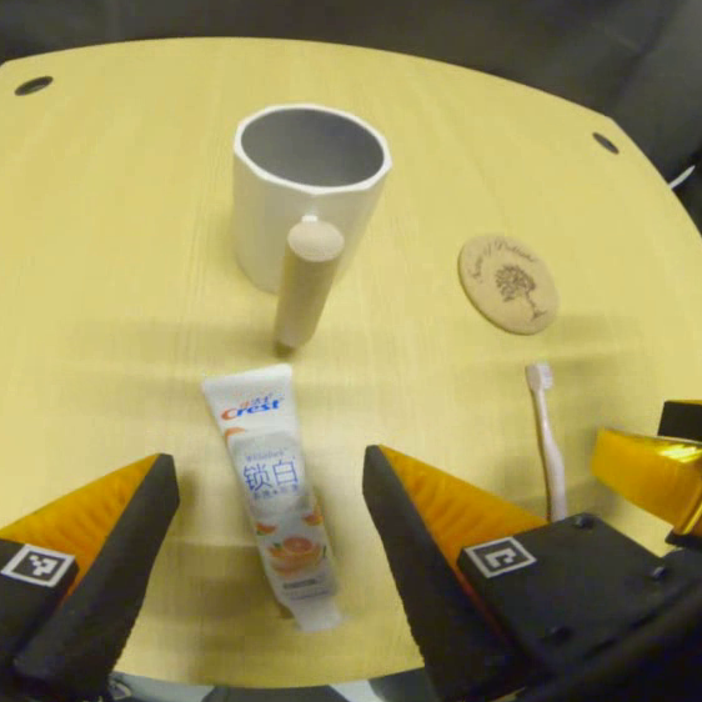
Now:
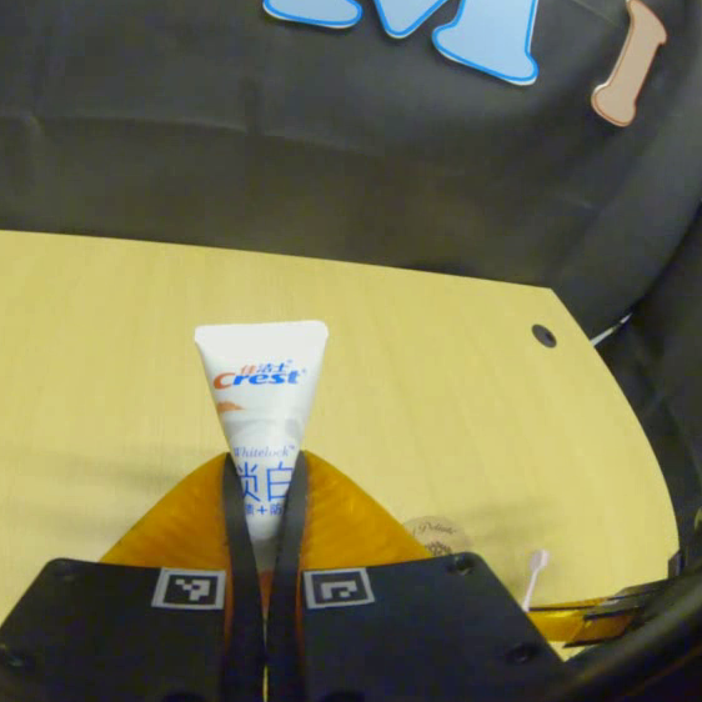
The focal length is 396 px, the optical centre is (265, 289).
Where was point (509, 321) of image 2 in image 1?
[570, 126]
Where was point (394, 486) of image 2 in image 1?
[424, 210]
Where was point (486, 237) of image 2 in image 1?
[533, 53]
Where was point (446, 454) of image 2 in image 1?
[483, 199]
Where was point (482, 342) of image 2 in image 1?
[530, 135]
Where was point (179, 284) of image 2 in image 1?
[236, 65]
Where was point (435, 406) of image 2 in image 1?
[474, 162]
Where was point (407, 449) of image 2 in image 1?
[441, 185]
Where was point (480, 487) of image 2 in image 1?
[520, 240]
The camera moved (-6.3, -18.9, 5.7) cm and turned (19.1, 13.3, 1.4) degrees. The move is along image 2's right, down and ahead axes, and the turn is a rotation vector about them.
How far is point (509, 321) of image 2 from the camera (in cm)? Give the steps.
In image 1: (570, 126)
Lens distortion: too large to triangulate
Depth by eye ~ 60.2 cm
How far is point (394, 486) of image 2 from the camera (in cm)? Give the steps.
In image 1: (424, 210)
Lens distortion: too large to triangulate
Depth by eye ~ 34.0 cm
